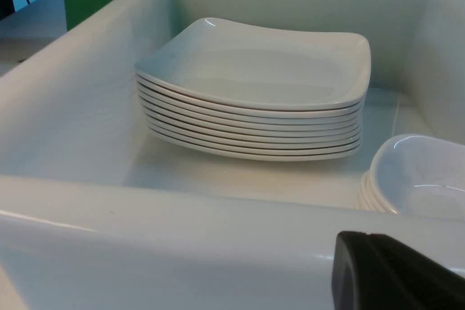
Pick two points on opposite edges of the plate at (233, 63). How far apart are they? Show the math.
Physical size ≈ 23.1 cm
Edges: (152, 54), (369, 78)
Size in the image = √((369 - 152)² + (78 - 54)²) = 218 px
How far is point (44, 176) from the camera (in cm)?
26.9
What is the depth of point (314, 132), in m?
0.379
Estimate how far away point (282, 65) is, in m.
0.478
